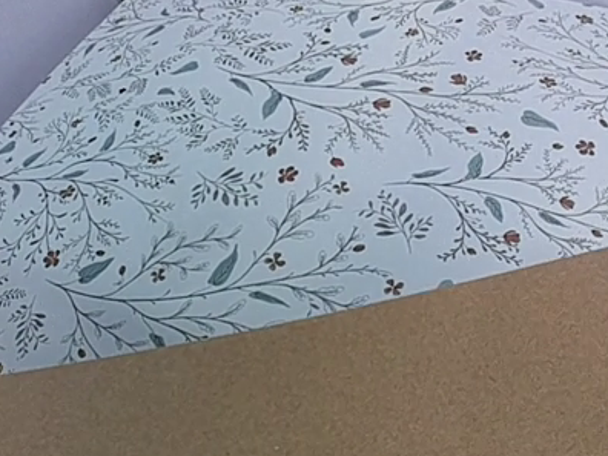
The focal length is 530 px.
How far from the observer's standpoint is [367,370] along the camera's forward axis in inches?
4.42

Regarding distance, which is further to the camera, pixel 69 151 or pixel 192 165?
pixel 69 151

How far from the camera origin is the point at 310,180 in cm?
39.6

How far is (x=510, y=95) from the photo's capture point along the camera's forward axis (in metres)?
0.41

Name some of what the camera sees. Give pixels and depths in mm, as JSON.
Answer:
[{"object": "box", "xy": [329, 406], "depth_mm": 108}]

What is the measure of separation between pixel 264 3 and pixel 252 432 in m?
0.57

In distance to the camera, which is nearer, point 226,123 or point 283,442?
point 283,442

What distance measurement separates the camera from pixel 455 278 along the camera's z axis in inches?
12.71

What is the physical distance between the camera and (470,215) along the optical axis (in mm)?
349

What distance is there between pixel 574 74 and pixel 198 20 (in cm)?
42.2

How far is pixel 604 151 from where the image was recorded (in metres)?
0.36

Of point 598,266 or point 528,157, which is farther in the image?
point 528,157

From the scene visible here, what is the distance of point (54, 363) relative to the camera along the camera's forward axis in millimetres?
339

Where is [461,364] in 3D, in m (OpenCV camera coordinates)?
(0.035, 0.029, 0.108)

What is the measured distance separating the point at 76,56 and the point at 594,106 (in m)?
0.60

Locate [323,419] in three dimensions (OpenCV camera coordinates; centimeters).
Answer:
(0.5, 4.0, 10.6)

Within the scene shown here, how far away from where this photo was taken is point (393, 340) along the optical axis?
0.12 m
